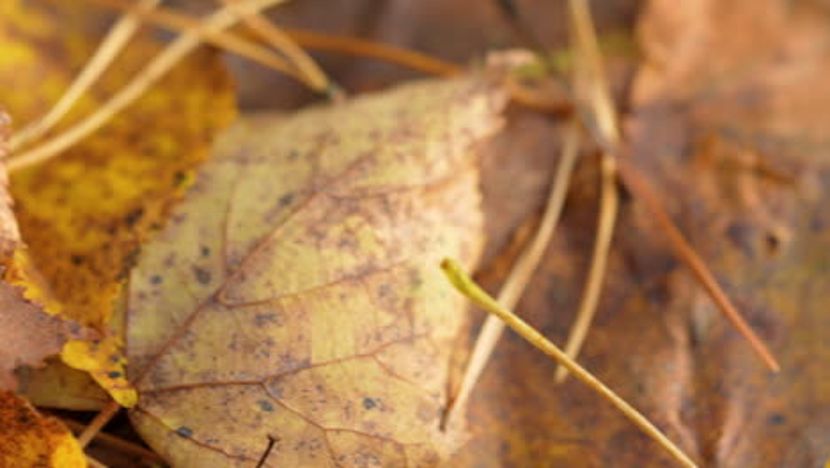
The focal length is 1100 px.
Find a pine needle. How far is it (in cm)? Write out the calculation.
Pixel: (520, 275)
Edge pixels: (446, 424), (577, 126)
Span in pixels = sqrt((577 - 446)^2 + (424 - 126)^2) = 326 px
True span: about 2.8 cm
Depth = focal length * true span / span in pixels = 1100 * 2.8 / 326 = 9.4 cm
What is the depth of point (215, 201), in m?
0.091
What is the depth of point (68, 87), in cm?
10.2
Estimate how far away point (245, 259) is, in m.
0.086
